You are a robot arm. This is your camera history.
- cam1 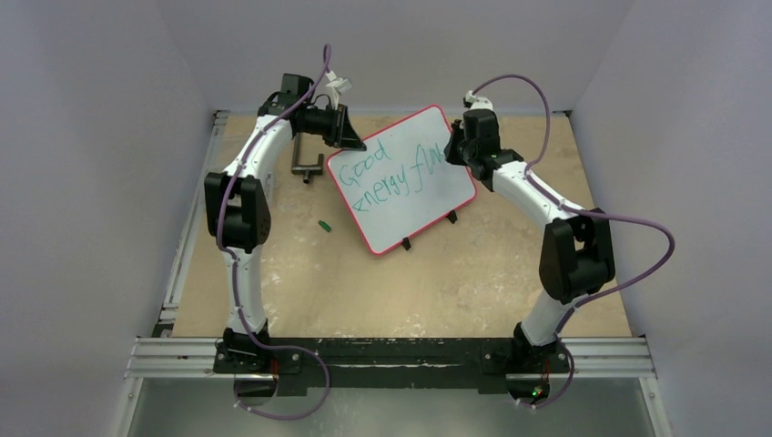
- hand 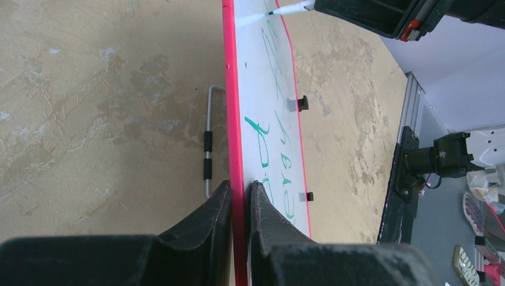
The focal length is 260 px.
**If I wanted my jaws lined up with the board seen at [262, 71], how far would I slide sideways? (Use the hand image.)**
1.3 centimetres right

